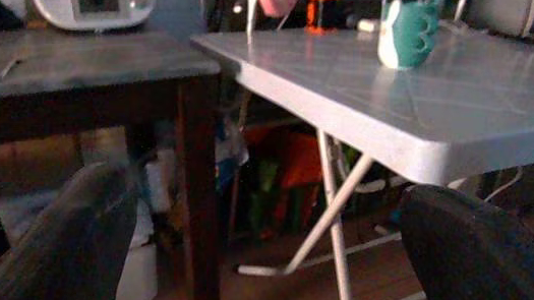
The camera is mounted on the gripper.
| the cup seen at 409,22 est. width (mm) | 80 |
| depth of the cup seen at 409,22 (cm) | 60 |
